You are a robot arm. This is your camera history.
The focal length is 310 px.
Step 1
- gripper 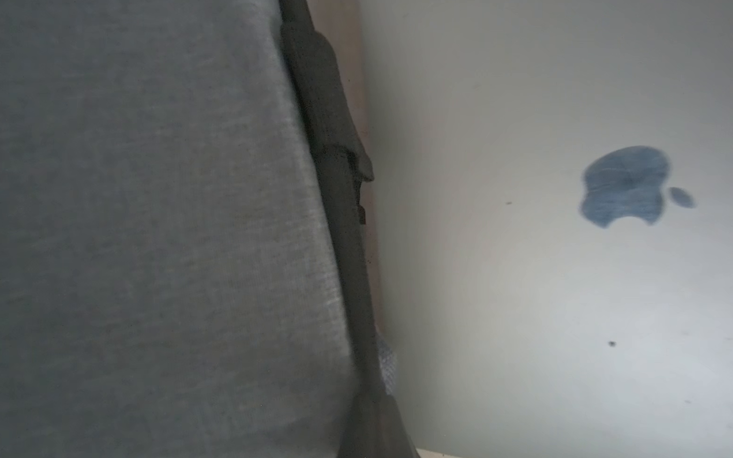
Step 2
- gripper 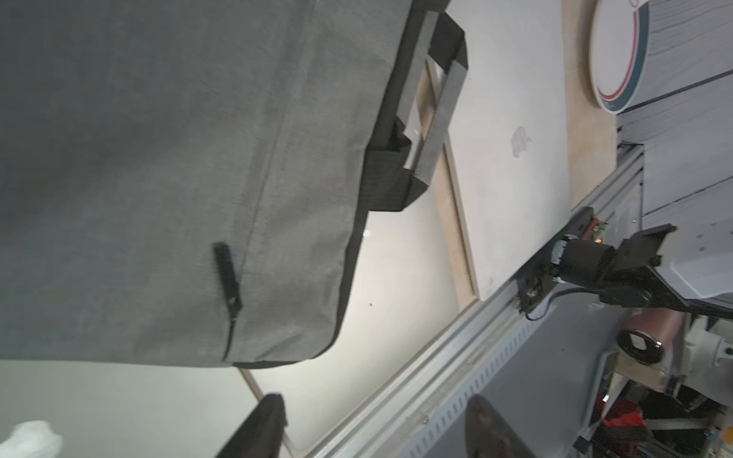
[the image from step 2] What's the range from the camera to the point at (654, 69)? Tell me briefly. That's 20.4 inches.
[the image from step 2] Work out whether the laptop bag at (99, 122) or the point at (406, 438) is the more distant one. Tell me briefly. Probably the point at (406, 438).
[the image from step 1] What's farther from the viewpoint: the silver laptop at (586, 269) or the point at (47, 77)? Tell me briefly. Probably the silver laptop at (586, 269).
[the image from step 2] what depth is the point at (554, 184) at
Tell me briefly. That's 17.6 inches.
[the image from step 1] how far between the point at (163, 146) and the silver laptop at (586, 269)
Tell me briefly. Roughly 5.5 inches.
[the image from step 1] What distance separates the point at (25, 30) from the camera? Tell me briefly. The point at (25, 30) sits about 2.8 inches away.
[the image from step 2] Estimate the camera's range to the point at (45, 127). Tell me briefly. Maybe 4.8 inches.
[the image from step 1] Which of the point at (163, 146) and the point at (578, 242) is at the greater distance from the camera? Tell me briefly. The more distant is the point at (578, 242).
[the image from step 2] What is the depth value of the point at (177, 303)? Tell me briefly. 6.5 inches.
